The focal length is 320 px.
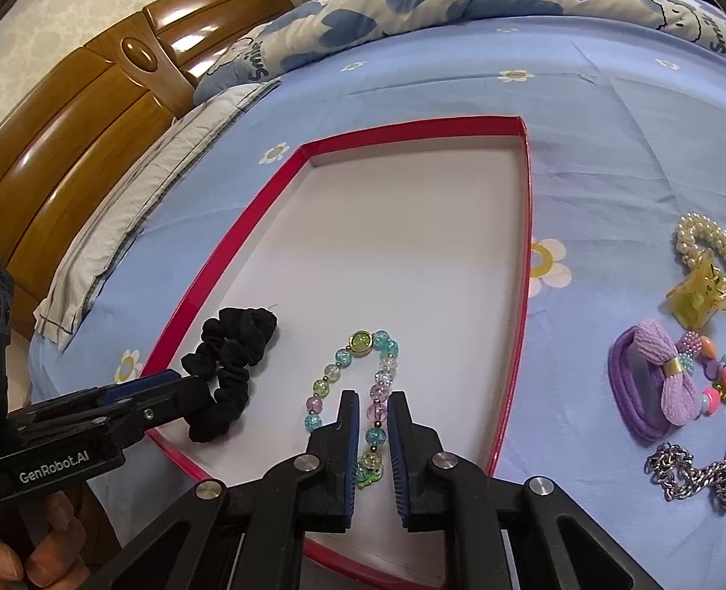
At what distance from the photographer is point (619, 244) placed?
136 millimetres

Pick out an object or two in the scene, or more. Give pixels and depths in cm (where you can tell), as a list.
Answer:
- beaded bracelet (353, 382)
- red tray (410, 132): 24.8 cm

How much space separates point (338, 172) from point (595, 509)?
30.1 centimetres

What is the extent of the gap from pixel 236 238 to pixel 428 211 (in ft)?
0.492

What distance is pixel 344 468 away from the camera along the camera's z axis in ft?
0.248

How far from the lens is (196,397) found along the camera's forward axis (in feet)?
0.479

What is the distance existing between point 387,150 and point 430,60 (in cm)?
29.2

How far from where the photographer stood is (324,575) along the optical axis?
0.313ft

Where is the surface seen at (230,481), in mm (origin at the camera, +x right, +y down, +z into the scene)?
(-70, 97, 137)

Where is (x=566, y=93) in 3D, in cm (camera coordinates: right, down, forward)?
(21.1, -21.7, 23.6)

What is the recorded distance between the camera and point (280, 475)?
0.227ft

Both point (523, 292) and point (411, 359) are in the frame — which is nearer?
point (523, 292)

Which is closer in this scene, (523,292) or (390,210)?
(523,292)

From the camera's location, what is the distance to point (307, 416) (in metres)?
0.145

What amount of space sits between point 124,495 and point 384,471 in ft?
0.670

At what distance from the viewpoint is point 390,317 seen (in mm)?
164

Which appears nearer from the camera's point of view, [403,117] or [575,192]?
[575,192]

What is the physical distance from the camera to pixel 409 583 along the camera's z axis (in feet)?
0.231
